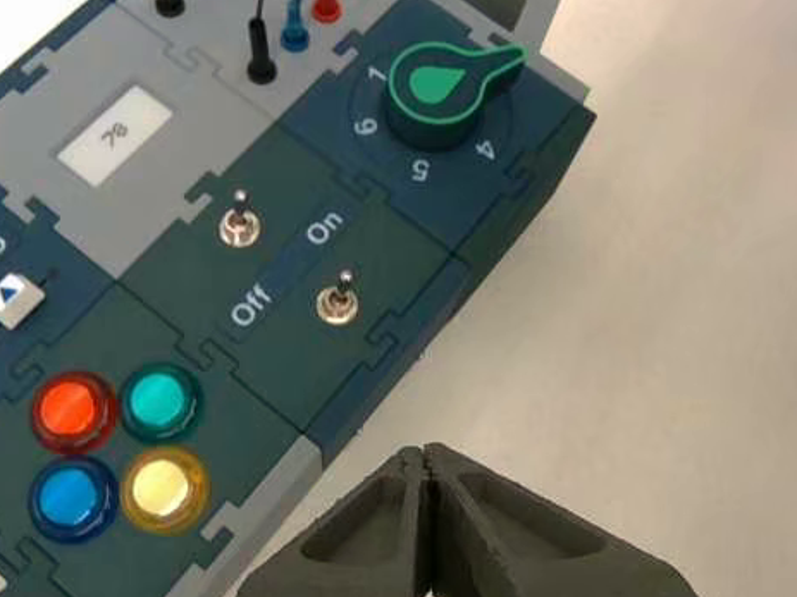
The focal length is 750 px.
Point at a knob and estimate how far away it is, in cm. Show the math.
Location: (444, 78)
Edges: (452, 146), (456, 46)
Size in pixels = sqrt((456 - 452)^2 + (146 - 46)^2) = 100 px
Real size ≈ 4.3 cm
Depth = focal length * real size / size in pixels = 750 * 4.3 / 100 = 32.2 cm
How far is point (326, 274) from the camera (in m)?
0.308
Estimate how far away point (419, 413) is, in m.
0.382
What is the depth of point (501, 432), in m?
0.382
